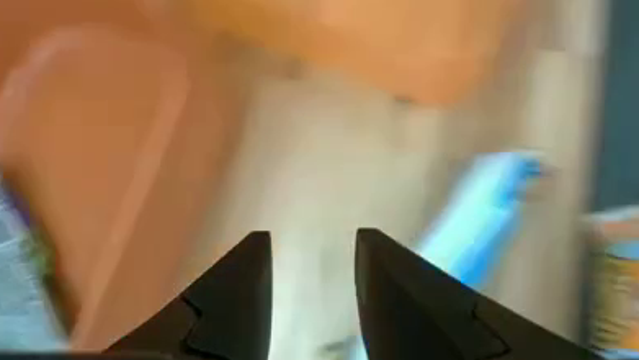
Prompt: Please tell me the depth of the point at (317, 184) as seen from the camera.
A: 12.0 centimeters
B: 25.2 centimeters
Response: B

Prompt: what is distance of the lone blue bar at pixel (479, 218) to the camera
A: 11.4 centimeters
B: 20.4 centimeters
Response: B

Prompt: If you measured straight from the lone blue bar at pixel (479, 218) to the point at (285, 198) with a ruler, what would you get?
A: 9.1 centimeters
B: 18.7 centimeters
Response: A

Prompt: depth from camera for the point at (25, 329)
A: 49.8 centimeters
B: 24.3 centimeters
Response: B

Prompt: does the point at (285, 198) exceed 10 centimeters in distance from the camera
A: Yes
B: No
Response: A

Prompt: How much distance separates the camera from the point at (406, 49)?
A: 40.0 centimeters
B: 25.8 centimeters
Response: B

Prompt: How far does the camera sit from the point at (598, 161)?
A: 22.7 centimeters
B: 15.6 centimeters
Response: A

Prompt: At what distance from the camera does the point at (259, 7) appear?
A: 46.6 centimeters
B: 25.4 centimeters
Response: B

